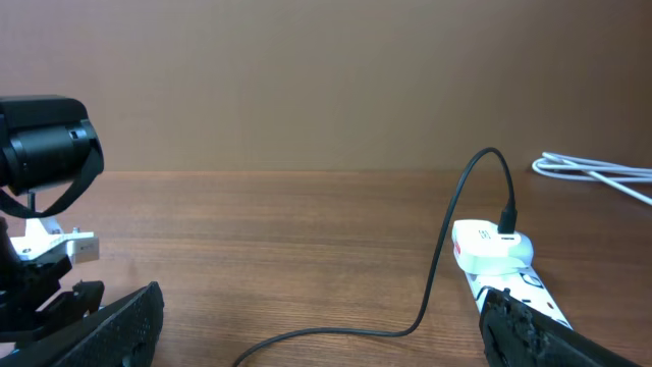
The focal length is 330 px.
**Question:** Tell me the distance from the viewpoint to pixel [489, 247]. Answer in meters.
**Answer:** 0.323 m

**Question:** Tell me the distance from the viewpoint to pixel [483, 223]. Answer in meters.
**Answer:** 0.351 m

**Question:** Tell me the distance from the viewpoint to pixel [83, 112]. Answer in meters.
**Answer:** 0.267 m

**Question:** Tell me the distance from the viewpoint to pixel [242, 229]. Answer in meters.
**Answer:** 0.471 m

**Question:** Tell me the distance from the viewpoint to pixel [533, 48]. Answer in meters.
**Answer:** 0.527 m

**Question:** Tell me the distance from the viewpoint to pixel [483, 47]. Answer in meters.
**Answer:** 0.532 m

